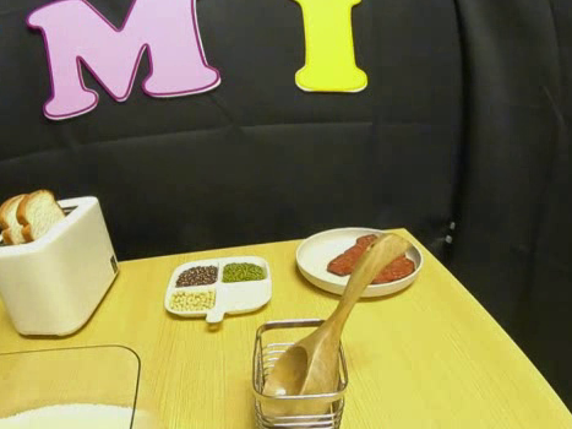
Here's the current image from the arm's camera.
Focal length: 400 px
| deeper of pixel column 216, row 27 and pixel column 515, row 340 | Pixel column 515, row 340 |
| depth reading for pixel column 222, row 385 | 0.380 meters |
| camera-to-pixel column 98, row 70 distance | 0.674 meters |
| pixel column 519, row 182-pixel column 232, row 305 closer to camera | Pixel column 232, row 305 |
